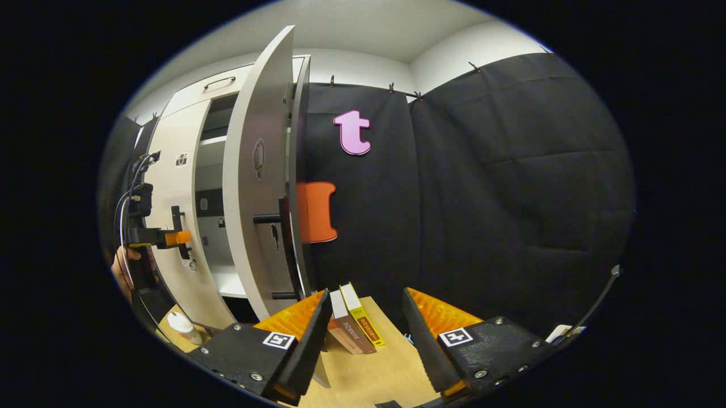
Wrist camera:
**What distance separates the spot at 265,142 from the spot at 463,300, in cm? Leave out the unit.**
102.4

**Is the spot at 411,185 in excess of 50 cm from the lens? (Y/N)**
Y

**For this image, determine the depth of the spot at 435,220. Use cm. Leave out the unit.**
91.7

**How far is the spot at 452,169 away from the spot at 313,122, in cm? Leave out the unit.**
77.2

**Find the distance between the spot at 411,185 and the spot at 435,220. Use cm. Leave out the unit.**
25.4

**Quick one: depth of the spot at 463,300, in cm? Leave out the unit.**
70.2

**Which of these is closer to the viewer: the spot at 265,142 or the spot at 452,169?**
spot at 265,142

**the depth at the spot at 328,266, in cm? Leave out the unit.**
88.0

